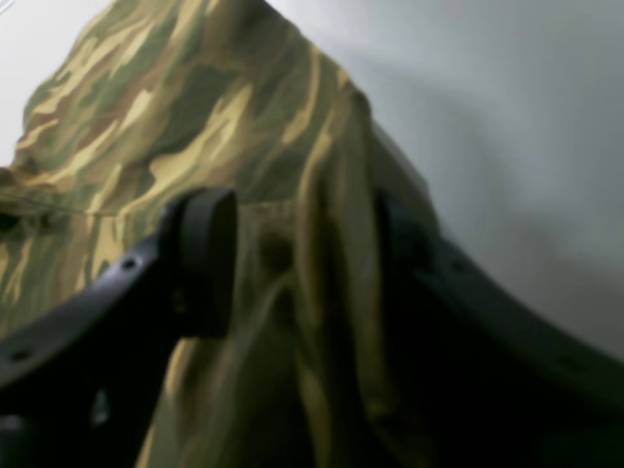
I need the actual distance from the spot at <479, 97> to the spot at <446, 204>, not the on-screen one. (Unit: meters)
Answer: The distance is about 0.037 m.
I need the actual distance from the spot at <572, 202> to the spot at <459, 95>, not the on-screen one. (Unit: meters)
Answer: The distance is about 0.047 m.
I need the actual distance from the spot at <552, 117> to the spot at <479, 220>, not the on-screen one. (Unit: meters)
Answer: The distance is about 0.037 m.
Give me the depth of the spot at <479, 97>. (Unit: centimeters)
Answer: Looks like 11.8 cm.
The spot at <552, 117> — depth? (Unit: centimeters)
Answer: 10.8 cm, roughly.
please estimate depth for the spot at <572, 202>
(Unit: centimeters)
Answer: 10.1 cm or so.
